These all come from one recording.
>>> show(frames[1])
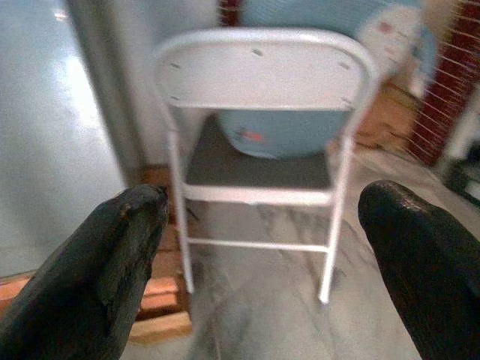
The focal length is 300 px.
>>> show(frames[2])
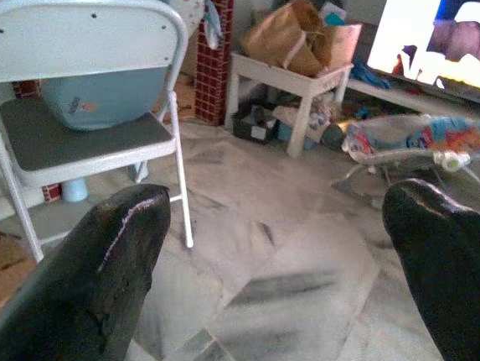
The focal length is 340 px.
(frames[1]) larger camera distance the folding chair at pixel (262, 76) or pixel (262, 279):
pixel (262, 279)
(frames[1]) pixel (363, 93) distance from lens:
55.3 centimeters
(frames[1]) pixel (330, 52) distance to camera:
47.6 centimeters
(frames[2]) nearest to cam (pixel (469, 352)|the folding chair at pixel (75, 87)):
pixel (469, 352)
